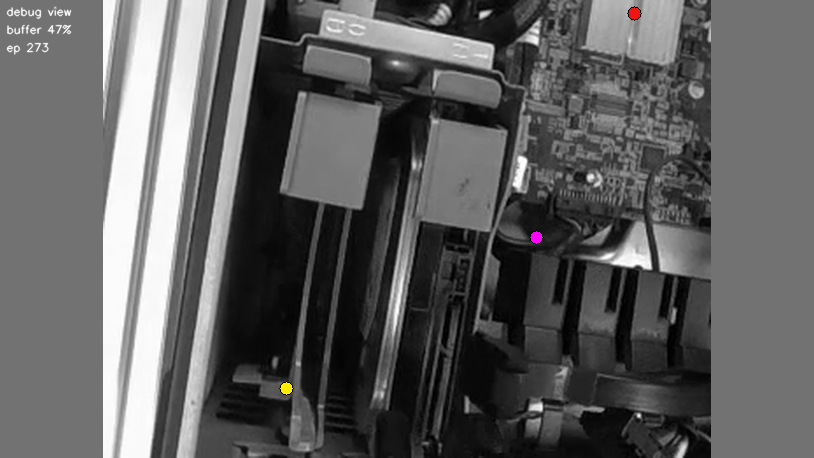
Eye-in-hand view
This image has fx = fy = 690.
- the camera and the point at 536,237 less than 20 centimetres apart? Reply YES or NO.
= NO
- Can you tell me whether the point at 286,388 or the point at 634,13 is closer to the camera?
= point at 286,388
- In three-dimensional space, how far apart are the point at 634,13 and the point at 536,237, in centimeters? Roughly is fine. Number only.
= 11
